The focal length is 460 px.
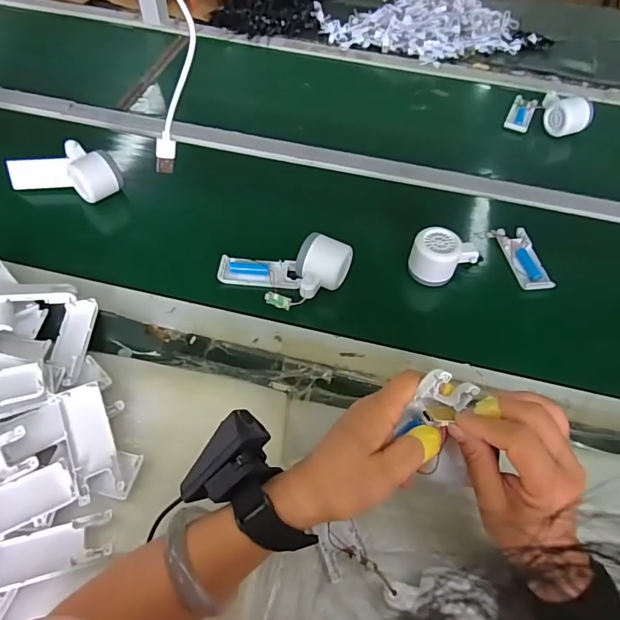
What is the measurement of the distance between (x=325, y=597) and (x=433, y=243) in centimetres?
39.1

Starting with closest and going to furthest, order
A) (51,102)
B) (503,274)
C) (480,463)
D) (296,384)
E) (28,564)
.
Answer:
1. (480,463)
2. (28,564)
3. (296,384)
4. (503,274)
5. (51,102)

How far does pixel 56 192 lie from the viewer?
0.68 metres

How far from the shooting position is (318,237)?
0.55 m

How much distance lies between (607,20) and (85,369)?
4.277 ft

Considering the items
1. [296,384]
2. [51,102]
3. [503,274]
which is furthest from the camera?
[51,102]

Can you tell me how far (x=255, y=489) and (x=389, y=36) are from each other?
926mm

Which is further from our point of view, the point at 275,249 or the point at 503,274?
the point at 275,249

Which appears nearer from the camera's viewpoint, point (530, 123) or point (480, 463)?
point (480, 463)

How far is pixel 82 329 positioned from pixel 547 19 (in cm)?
114.4

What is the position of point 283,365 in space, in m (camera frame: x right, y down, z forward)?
(-0.029, 0.061, 0.504)

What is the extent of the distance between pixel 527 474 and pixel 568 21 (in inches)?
44.66

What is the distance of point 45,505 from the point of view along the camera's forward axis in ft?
1.29

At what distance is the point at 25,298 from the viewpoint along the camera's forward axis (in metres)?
0.50

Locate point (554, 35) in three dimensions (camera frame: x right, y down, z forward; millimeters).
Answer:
(522, -588, 976)

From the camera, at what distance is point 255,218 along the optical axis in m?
0.84

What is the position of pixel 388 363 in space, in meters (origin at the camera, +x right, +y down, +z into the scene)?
(0.087, 0.059, 0.507)

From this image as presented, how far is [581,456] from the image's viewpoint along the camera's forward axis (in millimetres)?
461

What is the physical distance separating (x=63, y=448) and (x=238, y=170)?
1.833ft

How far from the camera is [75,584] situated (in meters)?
0.36

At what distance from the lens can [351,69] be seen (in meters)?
0.87

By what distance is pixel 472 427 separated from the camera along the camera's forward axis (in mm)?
310
